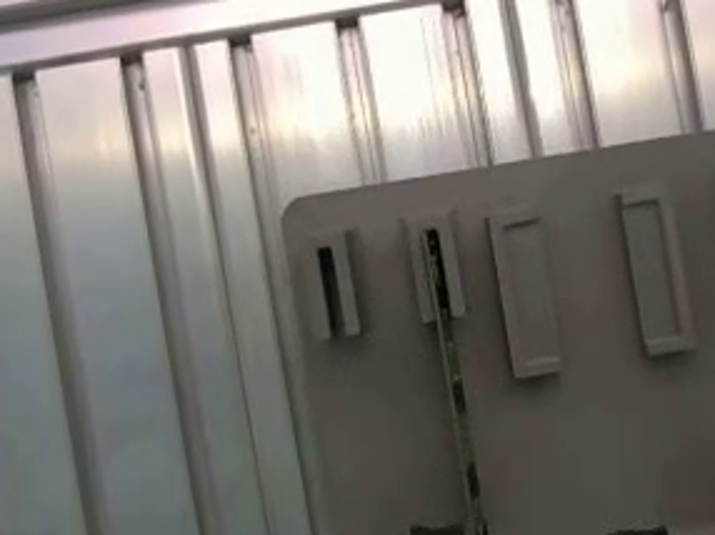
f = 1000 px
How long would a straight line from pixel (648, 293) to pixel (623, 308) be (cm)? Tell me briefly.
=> Estimated: 1.2 centimetres.
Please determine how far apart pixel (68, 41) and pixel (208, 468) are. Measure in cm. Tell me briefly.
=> My estimate is 16.4 centimetres.
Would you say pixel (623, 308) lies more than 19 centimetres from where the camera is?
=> yes
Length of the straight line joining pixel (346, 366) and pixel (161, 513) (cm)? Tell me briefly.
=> Roughly 8.6 centimetres.
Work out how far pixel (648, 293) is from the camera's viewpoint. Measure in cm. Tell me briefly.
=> I'd estimate 34.2 centimetres.
